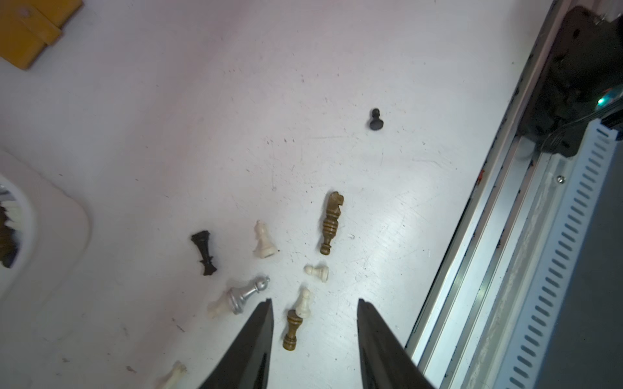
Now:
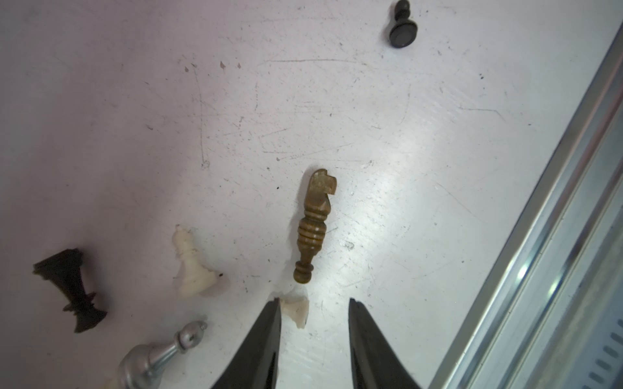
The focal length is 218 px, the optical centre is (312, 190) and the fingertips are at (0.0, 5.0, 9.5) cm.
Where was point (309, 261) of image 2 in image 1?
[329, 242]
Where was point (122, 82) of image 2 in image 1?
[237, 148]
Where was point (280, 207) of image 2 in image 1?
[312, 213]
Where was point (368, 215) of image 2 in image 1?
[362, 219]
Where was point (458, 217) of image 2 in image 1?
[418, 222]
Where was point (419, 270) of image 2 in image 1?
[396, 254]
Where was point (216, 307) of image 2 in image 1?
[274, 270]
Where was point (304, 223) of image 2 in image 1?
[326, 219]
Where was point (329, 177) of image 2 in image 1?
[339, 195]
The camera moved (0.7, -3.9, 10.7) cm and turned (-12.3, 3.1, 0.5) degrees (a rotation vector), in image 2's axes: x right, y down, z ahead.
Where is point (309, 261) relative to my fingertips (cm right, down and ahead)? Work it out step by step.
Match in image 1: (329, 242)
Lens distortion: small
Corrected for the turn = (329, 242) rotated by (12.3, -3.1, -0.5) degrees = (317, 194)
Disparity in y = 194 − 261 = -67 px
Pixels from centre = 194 − 190 = 4 px
Depth = (focal length × move down − pixels from centre × move ahead) ÷ disparity = (218 × (-3.9) − 4 × 10.7) ÷ (-67) = (-850.2 − 42.8) ÷ (-67) = -893 ÷ (-67) = 13.3 cm
Right of the camera ≈ -0.2 cm
Down from the camera ≈ 4.0 cm
Offset = (right, down, depth) − fingertips = (-0.2, 4.0, 13.3) − (0.0, 5.0, 9.5) = (-0.2, -1.0, 3.8) cm
Would the fingertips close on that exact spot? no
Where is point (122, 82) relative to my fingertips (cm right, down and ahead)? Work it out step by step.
Match in image 1: (237, 148)
Lens distortion: small
Corrected for the turn = (237, 148) rotated by (12.3, -3.1, -0.5) degrees = (217, 96)
Disparity in x = 217 − 122 = 95 px
Pixels from centre = 217 − 312 = -95 px
Depth = (focal length × move right − pixels from centre × move ahead) ÷ disparity = (218 × 0.7 − (-95) × 10.7) ÷ 95 = (152.6 − (-1016.5)) ÷ 95 = 1169.1 ÷ 95 = 12.3 cm
Right of the camera ≈ -10.8 cm
Down from the camera ≈ -5.8 cm
Offset = (right, down, depth) − fingertips = (-10.8, -5.8, 12.3) − (0.0, 5.0, 9.5) = (-10.8, -10.8, 2.8) cm
Would the fingertips close on that exact spot? no
